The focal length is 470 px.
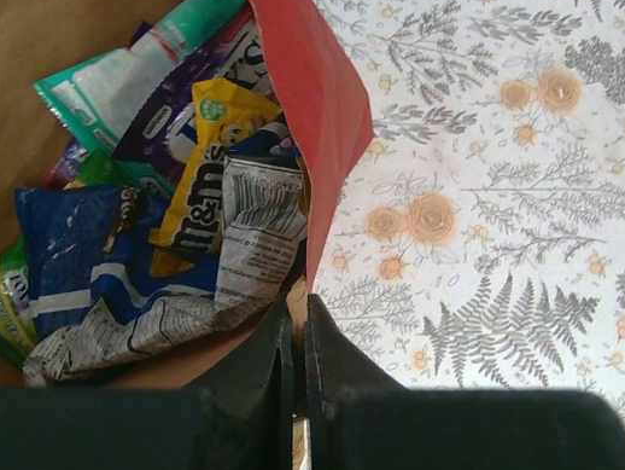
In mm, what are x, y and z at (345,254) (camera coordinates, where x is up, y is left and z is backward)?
(-17, -28, -403)

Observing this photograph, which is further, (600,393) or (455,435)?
(600,393)

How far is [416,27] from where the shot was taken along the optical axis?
0.433 metres

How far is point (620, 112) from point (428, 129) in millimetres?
181

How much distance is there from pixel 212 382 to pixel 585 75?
1.571ft

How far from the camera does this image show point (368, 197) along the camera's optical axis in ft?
1.346

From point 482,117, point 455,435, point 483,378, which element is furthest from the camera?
point 482,117

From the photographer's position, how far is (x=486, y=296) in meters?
0.404

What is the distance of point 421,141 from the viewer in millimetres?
419

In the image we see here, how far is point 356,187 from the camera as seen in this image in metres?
0.410

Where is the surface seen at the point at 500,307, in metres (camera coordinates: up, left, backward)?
(-0.062, -0.162, -0.403)

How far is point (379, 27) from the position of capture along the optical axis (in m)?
0.431

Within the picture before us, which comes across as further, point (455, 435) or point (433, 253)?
point (433, 253)

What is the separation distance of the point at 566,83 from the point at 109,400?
0.494 meters

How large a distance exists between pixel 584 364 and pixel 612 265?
0.091 meters

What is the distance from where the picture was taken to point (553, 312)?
40.4cm

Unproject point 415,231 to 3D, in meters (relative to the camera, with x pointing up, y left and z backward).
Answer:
(0.003, -0.089, -0.408)

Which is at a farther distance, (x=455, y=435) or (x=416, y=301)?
(x=416, y=301)

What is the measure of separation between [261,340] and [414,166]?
34.1cm

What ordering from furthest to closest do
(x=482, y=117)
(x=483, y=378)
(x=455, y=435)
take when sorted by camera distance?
(x=482, y=117)
(x=483, y=378)
(x=455, y=435)

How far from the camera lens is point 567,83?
43.2cm

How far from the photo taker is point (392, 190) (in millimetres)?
412

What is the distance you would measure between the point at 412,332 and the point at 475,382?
0.068m
